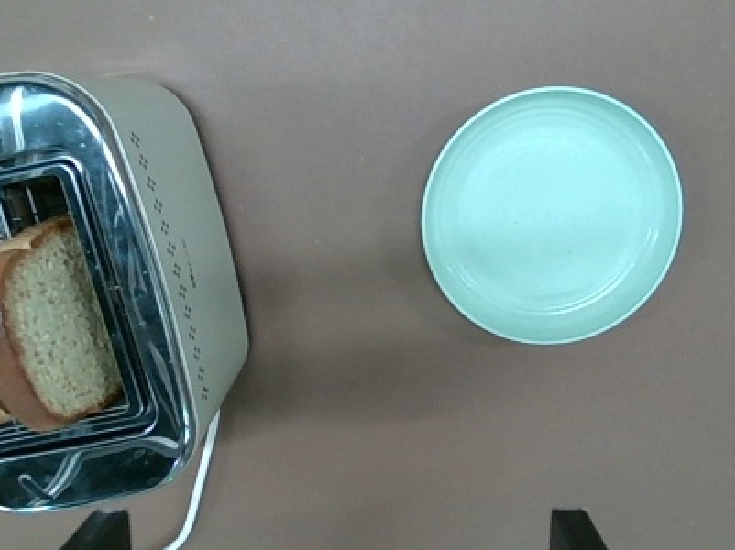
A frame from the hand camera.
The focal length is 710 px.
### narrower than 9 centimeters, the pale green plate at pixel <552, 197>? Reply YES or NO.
NO

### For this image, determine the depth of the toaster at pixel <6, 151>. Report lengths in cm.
37.0 centimeters

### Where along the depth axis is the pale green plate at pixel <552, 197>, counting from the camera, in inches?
21.9 inches

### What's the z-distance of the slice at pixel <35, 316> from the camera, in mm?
366 millimeters

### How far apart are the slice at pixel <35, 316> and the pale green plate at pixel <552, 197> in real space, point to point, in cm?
37.3 centimeters

